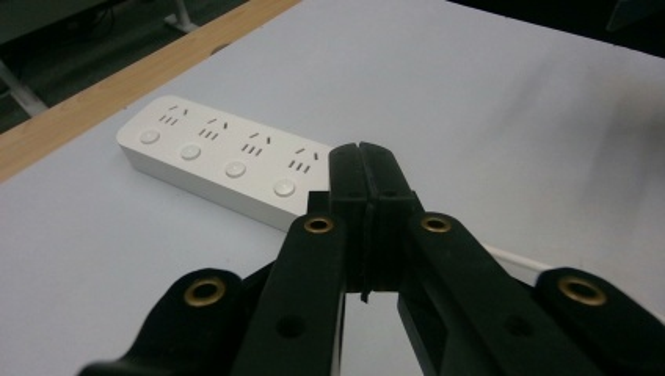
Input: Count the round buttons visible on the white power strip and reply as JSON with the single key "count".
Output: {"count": 4}
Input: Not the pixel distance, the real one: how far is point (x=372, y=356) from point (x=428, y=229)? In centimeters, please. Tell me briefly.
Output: About 16 cm, straight-line.
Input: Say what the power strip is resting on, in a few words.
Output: a white tabletop with a wooden edge
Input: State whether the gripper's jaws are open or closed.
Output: closed
